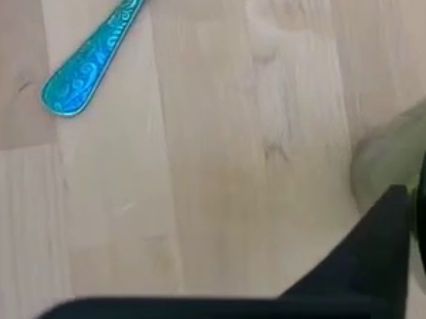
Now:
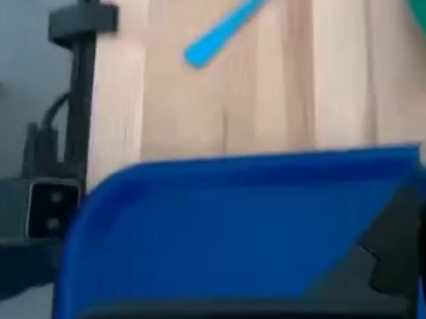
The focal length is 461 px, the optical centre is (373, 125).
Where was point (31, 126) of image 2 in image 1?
out of view
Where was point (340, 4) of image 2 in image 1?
out of view
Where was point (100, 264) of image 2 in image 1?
out of view
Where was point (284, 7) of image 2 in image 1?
out of view
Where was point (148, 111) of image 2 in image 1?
out of view
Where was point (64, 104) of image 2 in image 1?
out of view
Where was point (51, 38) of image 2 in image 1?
out of view
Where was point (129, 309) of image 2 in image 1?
on the gripper
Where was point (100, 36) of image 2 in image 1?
out of view
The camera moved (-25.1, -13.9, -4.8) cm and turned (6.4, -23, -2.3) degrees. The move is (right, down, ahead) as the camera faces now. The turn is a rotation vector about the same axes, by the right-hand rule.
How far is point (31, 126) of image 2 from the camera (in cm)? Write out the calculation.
Match in image 1: out of view, so can't triangulate
Estimated depth ≈ 33.5 cm
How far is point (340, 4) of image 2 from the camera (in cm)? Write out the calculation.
Match in image 1: out of view, so can't triangulate
Estimated depth ≈ 36.8 cm
